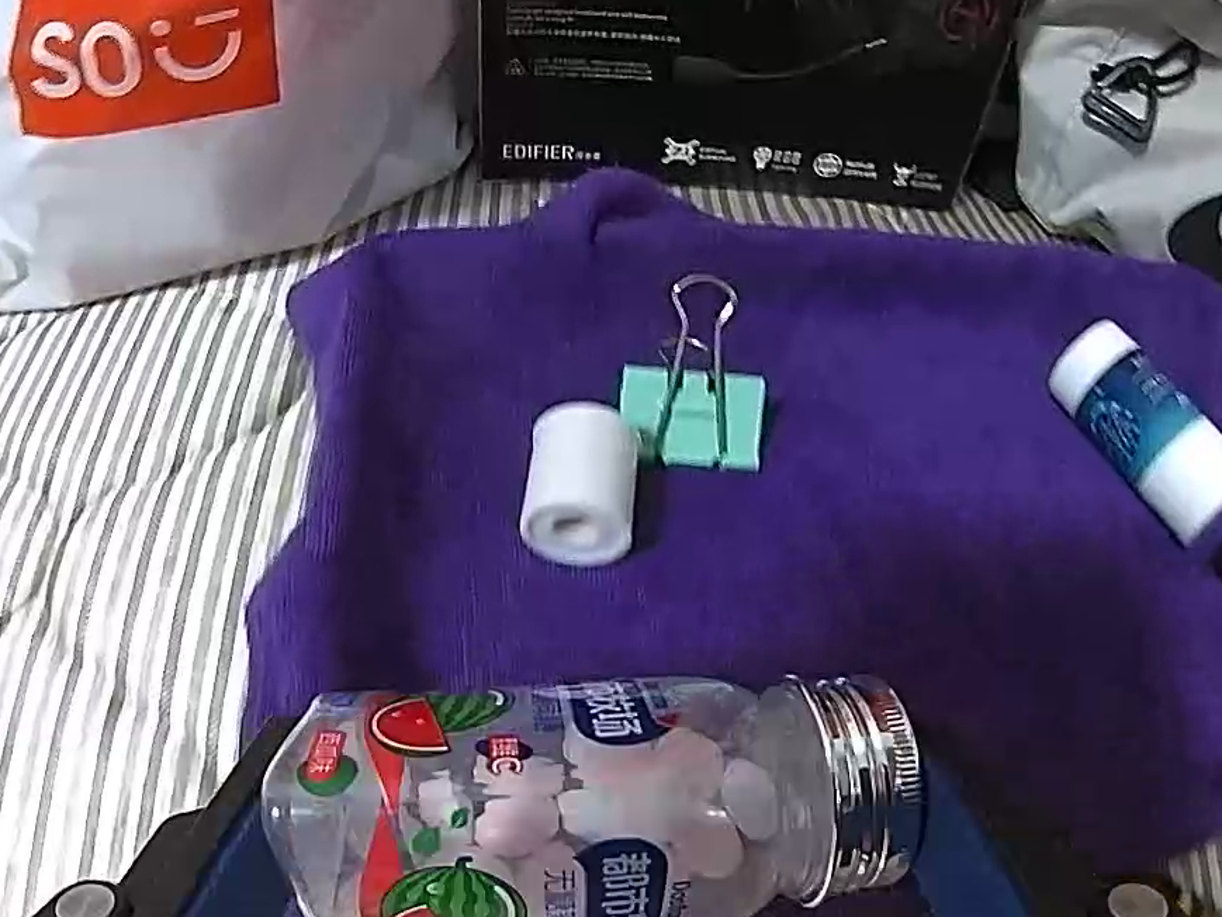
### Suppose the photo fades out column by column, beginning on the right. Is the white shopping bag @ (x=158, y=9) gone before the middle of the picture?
no

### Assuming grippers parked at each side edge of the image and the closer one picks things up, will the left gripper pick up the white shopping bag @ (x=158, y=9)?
yes

